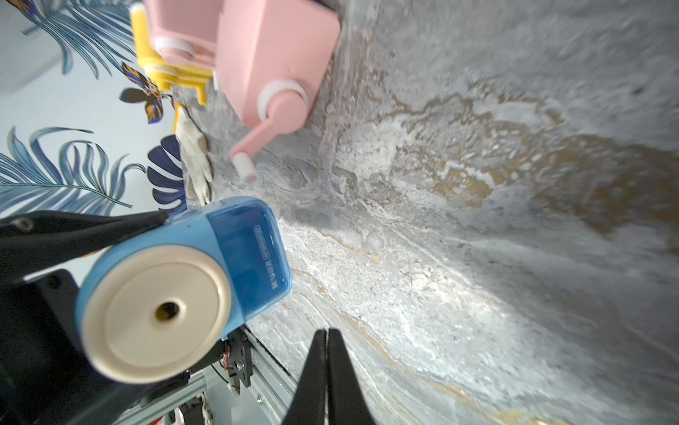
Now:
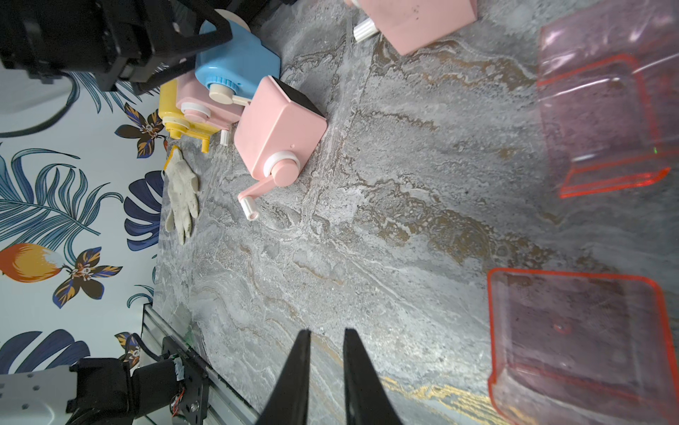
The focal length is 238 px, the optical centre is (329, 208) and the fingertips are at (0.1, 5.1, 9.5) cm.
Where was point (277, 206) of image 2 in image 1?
[288, 160]
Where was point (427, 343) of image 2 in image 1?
[523, 355]
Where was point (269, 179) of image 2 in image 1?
[266, 123]
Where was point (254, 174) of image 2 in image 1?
[244, 120]
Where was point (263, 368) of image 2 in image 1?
[297, 341]
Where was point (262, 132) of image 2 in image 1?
[243, 53]
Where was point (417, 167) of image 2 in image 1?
[511, 61]
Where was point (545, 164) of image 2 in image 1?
out of view
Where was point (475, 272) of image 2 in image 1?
[645, 253]
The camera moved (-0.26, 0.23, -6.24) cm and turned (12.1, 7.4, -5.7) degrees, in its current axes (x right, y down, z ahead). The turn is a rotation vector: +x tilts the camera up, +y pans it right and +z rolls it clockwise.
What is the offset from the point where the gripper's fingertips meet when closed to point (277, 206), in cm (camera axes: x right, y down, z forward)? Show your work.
In image 1: (288, 160)
Lens distortion: small
Without the rotation = (288, 160) rotated by (-12.1, -7.4, 5.7) degrees = (259, 205)
Disparity in x = 259 − 277 = -18 px
Pixels from centre = 259 − 329 = -70 px
Depth = (focal length × move right − pixels from centre × move ahead) / disparity = (238 × (-0.26) − (-70) × (-6.24)) / (-18) = (-61.88 − 436.8) / (-18) = -498.68 / (-18) = 27.7 cm
Right of the camera = (x − centre x) × depth / focal length = (277 − 329) × 27.7 / 238 = -6.1 cm
Down from the camera = (y − centre y) × depth / focal length = (206 − 208) × 27.7 / 238 = -0.2 cm
Offset = (right, down, depth) − fingertips = (-6.1, -0.2, 27.7) − (0.1, 5.1, 9.5) = (-6.2, -5.3, 18.2) cm
If I closed now, would that point be between the fingertips? no
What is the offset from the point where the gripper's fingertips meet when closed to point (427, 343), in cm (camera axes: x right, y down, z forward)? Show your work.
In image 1: (523, 355)
Lens distortion: small
Without the rotation = (523, 355) rotated by (-12.1, -7.4, 5.7) degrees = (486, 436)
Disparity in y = 436 − 343 = 93 px
Pixels from centre = 436 − 208 = 228 px
Depth = (focal length × move down − pixels from centre × move ahead) / disparity = (238 × 0.23 − 228 × (-6.24)) / 93 = (54.74 − (-1422.72)) / 93 = 1477.46 / 93 = 15.9 cm
Right of the camera ≈ 6.5 cm
Down from the camera ≈ 8.5 cm
Offset = (right, down, depth) − fingertips = (6.5, 8.5, 15.9) − (0.1, 5.1, 9.5) = (6.4, 3.4, 6.4) cm
If I closed now, would that point be between the fingertips? no
